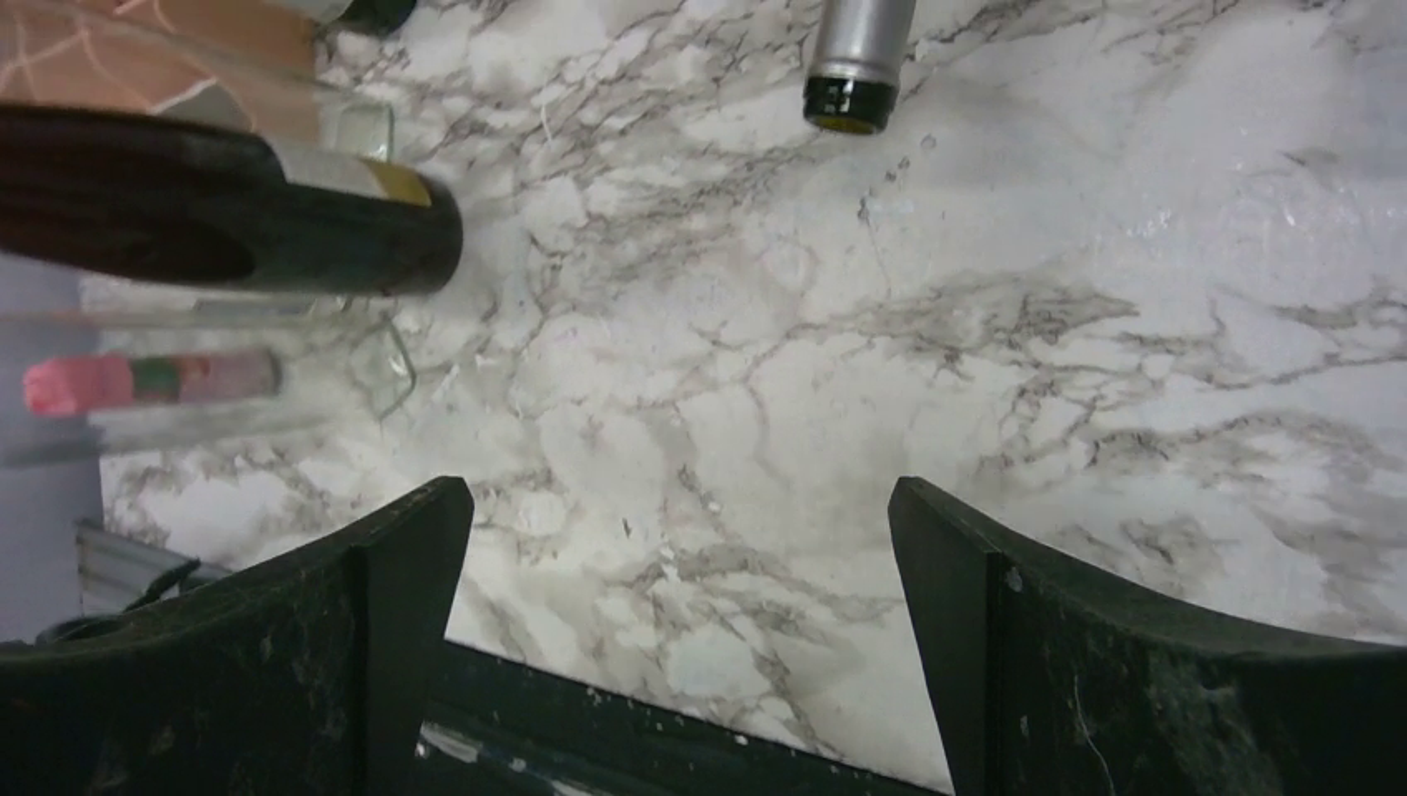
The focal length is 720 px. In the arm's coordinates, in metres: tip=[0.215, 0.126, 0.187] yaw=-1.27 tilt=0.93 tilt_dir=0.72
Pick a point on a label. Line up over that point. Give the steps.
Label: pixel (324, 169)
Spot straight below the gripper: (897, 425)
Gap right in the picture ≈ -0.247 m
Gap up in the picture ≈ 0.119 m
Picture right, in the arm's axes = (cos(yaw), sin(yaw)) = (cos(-1.27), sin(-1.27)) = (0.296, -0.955)
Picture up, in the arm's axes = (-sin(yaw), cos(yaw)) = (0.955, 0.296)
Move = gap right × picture right + gap up × picture up = -0.247 × (0.296, -0.955) + 0.119 × (0.955, 0.296) = (0.041, 0.271) m
New position = tip + move = (0.215, 0.126) + (0.041, 0.271) = (0.256, 0.397) m
Distance to move = √(0.041² + 0.271²) = 0.274 m
Lined up before moving (within 0.02 m)? 0.274 ≥ 0.02, so no
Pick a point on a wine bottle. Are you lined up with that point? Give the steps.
Wine bottle: pixel (143, 198)
Spot straight below the gripper: (897, 425)
Gap right in the picture ≈ -0.251 m
Gap up in the picture ≈ 0.092 m
Picture right, in the arm's axes = (cos(yaw), sin(yaw)) = (cos(-1.27), sin(-1.27)) = (0.296, -0.955)
Picture up, in the arm's axes = (-sin(yaw), cos(yaw)) = (0.955, 0.296)
Move = gap right × picture right + gap up × picture up = -0.251 × (0.296, -0.955) + 0.092 × (0.955, 0.296) = (0.014, 0.267) m
New position = tip + move = (0.215, 0.126) + (0.014, 0.267) = (0.229, 0.393) m
Distance to move = √(0.014² + 0.267²) = 0.267 m
Lined up (within 0.02 m)? 0.267 ≥ 0.02, so no
